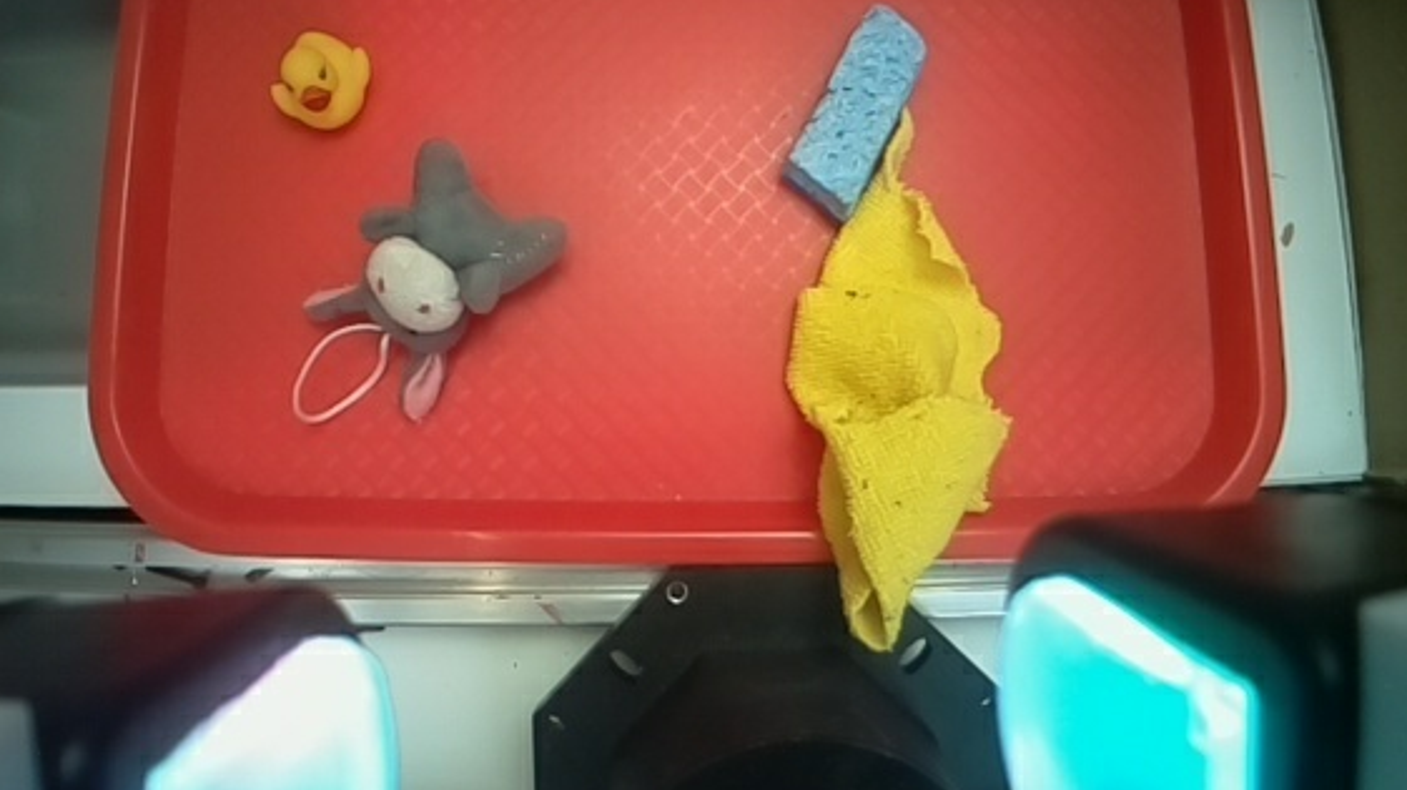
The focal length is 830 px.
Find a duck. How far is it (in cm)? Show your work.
Pixel: (319, 79)
Opposite edges: (282, 65), (365, 100)
Size in the image = sqrt((365 - 282)^2 + (100 - 65)^2) = 90 px
Real size: about 2.9 cm
Distance from the camera = focal length * real size / size in the image = 830 * 2.9 / 90 = 26.7 cm
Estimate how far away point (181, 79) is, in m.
0.29
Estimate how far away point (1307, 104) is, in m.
0.30
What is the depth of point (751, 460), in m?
0.28
